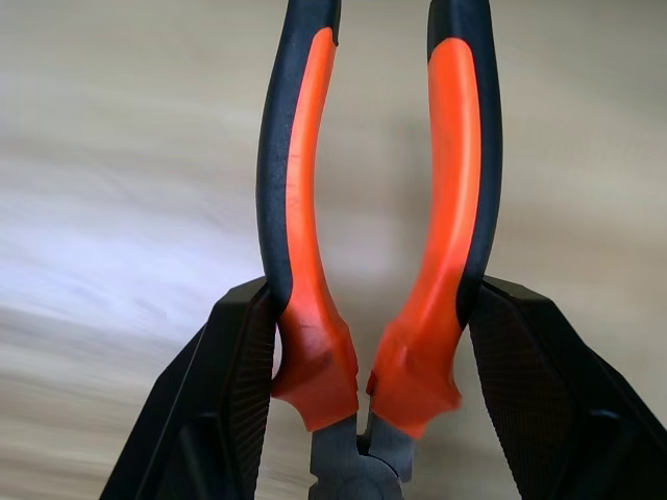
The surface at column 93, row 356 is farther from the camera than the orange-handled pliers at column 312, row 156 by 6 centimetres.
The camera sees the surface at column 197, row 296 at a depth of 14 centimetres.
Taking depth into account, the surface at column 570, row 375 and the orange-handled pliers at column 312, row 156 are 6 centimetres apart.
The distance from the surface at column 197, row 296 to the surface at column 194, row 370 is 8 centimetres.
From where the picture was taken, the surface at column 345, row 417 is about 9 centimetres away.
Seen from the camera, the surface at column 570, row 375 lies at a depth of 6 centimetres.
